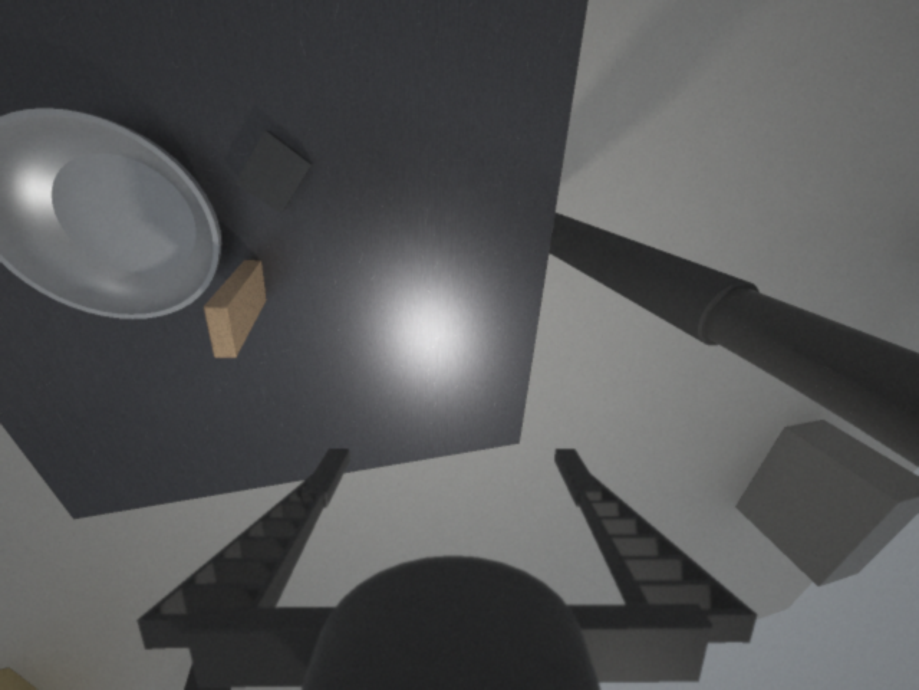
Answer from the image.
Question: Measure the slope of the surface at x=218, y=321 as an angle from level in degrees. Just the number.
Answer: 0

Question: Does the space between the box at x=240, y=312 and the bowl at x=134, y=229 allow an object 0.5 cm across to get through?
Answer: yes

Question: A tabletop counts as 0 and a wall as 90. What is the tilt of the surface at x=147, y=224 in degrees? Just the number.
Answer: 0

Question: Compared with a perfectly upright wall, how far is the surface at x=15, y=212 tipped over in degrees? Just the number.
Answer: 38

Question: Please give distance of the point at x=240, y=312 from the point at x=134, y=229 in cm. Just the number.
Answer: 11.3

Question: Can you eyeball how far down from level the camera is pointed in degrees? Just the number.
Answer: 57

